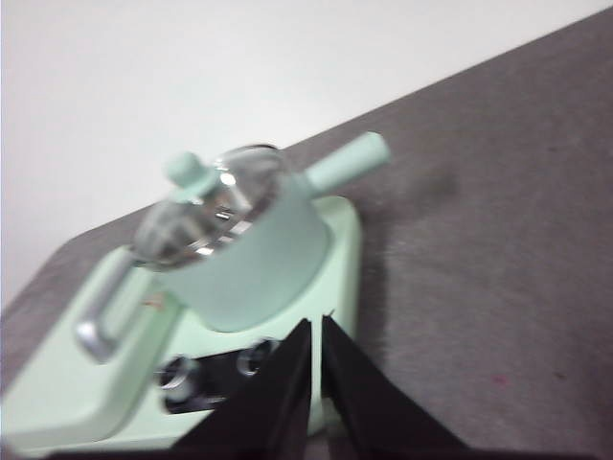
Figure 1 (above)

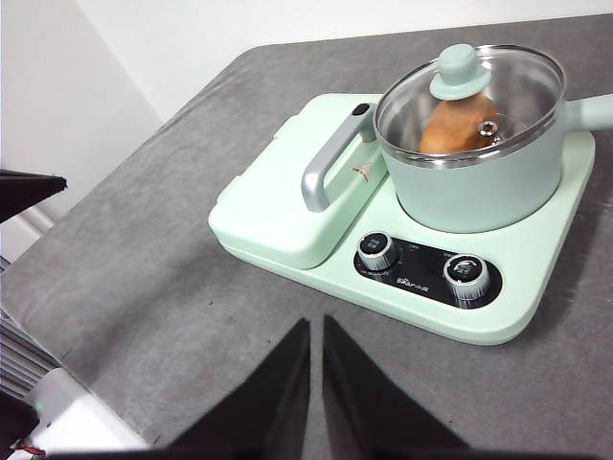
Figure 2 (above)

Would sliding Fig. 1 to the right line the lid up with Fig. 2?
yes
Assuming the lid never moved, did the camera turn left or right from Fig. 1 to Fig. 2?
left
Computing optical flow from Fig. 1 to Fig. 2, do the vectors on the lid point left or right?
right
